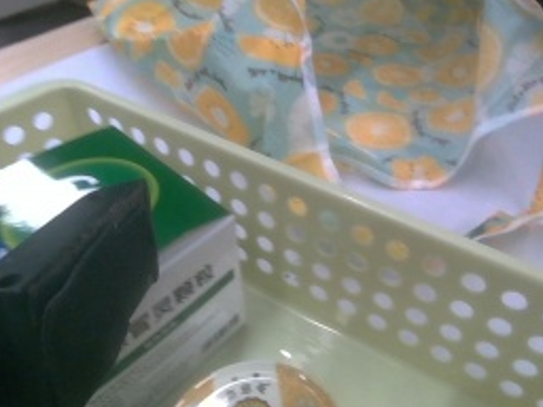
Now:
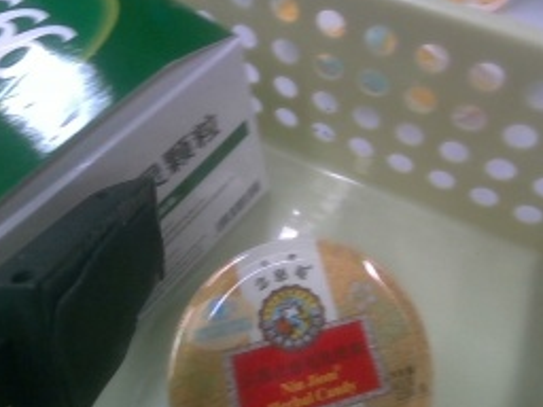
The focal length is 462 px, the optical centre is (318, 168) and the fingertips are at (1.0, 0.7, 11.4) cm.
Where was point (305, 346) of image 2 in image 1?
out of view
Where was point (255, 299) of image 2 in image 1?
out of view
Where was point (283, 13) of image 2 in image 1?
[266, 195]
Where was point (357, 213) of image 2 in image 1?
[312, 343]
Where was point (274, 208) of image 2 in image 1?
[248, 337]
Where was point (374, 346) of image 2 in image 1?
out of view
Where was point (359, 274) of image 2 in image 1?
[305, 392]
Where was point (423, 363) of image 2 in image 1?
out of view
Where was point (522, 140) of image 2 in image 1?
[426, 296]
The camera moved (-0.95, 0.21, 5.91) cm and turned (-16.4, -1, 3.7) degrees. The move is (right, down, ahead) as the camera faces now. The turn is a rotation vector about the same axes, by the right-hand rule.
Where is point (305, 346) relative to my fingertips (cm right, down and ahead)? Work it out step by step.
In image 1: out of view, so can't triangulate
Depth ~ 12.2 cm
Right of the camera = (x - centre x) * depth / focal length = (305 - 318) * 12.2 / 462 = -0.3 cm
Down from the camera = (y - centre y) * depth / focal length = (346 - 168) * 12.2 / 462 = 4.7 cm
Offset = (right, down, depth) - fingertips = (-0.3, 4.7, 12.2) - (1.0, 0.7, 11.4) = (-1.3, 4.0, 0.8) cm
Is that point where the fingertips would close? no
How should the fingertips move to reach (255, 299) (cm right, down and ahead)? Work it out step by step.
In image 1: out of view, so can't triangulate
Depth ~ 12.8 cm
Right of the camera = (x - centre x) * depth / focal length = (255 - 318) * 12.8 / 462 = -1.7 cm
Down from the camera = (y - centre y) * depth / focal length = (299 - 168) * 12.8 / 462 = 3.6 cm
Offset = (right, down, depth) - fingertips = (-1.7, 3.6, 12.8) - (1.0, 0.7, 11.4) = (-2.7, 2.9, 1.4) cm
Is that point where the fingertips would close? no
